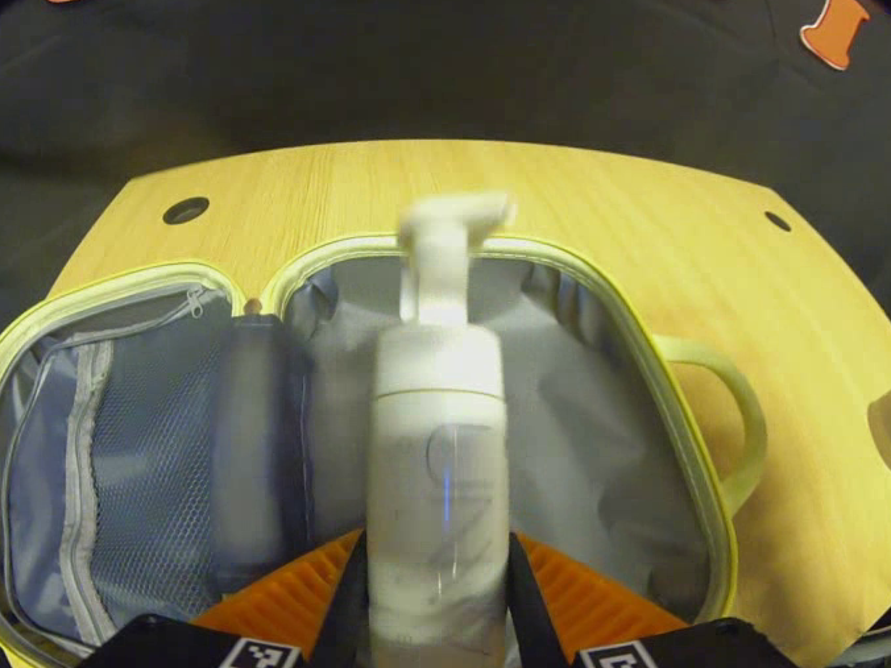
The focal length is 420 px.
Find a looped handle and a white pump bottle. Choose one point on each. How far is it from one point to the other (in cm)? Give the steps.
Looped handle: pixel (684, 353), depth ≈ 24.8 cm
White pump bottle: pixel (438, 525), depth ≈ 11.3 cm
Offset in the image plane ≈ 17.5 cm
Depth offset = 24.8 − 11.3 = 13.5 cm
Total distance = √(offset in the image plane² + depth offset²) = √(17.5² + 13.5²) = 22.1 cm
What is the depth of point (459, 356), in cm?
13.3
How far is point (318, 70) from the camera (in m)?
0.351
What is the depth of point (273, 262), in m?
0.352
